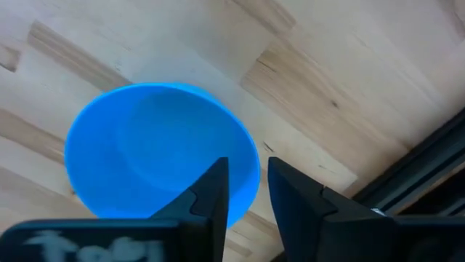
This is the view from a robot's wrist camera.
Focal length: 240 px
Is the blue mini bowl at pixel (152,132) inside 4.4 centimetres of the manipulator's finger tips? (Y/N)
N
